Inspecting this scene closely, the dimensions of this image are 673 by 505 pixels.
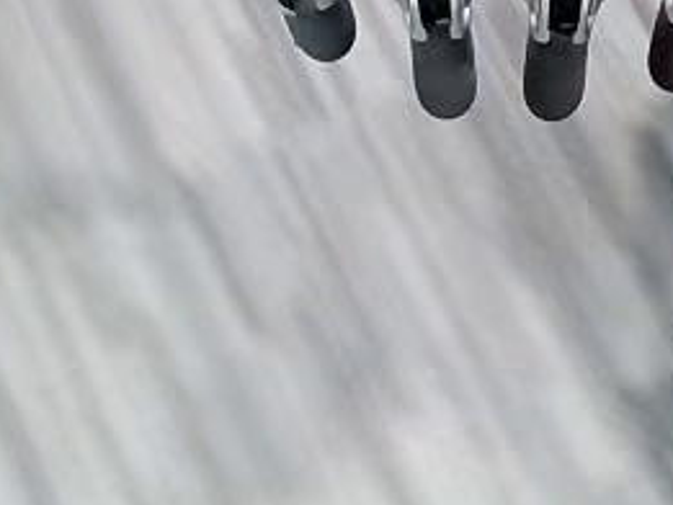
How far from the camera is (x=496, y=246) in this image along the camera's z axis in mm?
592

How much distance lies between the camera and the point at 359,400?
0.573 metres

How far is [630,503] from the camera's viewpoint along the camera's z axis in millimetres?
548

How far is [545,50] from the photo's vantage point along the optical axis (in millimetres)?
171

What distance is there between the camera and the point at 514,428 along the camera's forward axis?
563 mm
